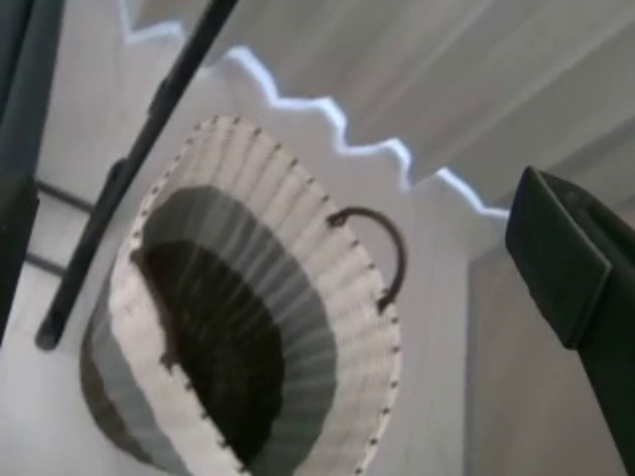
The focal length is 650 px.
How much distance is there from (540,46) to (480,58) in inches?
4.49

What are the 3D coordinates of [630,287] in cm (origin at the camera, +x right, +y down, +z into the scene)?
(7.1, 1.1, 16.0)

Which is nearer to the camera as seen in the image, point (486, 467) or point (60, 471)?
point (60, 471)

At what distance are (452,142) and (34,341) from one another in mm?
1041

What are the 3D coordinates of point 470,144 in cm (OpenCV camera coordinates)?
(35.1, -22.1, 156.8)

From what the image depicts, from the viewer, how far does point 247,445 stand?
107.6 centimetres

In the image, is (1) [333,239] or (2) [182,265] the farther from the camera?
(2) [182,265]

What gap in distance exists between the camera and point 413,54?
4.614 feet

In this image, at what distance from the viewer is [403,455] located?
137.1cm

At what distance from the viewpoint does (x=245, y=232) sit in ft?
3.446

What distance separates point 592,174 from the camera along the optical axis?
1629 mm

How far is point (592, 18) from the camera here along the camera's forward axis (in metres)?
1.251

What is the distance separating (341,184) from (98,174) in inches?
23.31

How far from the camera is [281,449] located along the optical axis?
3.238ft

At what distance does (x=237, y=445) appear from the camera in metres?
1.089

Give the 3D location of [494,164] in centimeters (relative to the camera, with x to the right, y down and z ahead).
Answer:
(42.5, -18.3, 165.2)

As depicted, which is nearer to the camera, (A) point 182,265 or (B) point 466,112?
(A) point 182,265

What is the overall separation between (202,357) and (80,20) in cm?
79.1

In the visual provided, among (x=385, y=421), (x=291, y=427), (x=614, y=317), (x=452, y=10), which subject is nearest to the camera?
(x=614, y=317)

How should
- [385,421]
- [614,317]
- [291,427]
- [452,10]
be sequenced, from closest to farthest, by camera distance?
[614,317]
[385,421]
[291,427]
[452,10]

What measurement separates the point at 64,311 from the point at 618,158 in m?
1.261

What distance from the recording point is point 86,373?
40.02 inches

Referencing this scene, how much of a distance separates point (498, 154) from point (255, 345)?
2.655 ft
